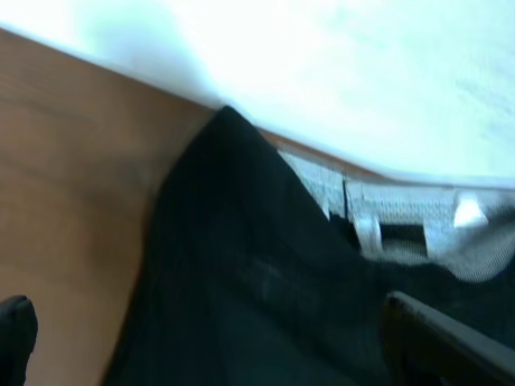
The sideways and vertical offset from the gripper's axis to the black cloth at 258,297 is 1.7 in to the right and 6.2 in down.
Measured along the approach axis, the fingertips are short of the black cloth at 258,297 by 6.9 in.
